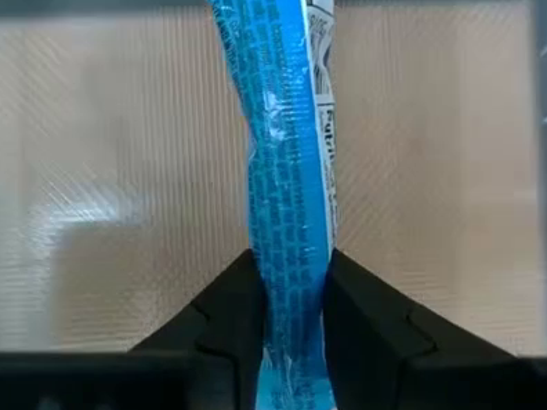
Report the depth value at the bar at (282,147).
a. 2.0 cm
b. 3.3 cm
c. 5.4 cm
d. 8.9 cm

d

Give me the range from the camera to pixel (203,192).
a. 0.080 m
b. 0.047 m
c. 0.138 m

c

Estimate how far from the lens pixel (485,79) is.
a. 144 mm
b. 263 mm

a

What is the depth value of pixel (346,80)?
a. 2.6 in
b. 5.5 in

b

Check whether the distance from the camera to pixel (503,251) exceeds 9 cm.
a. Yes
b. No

a

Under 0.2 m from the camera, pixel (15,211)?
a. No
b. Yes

b

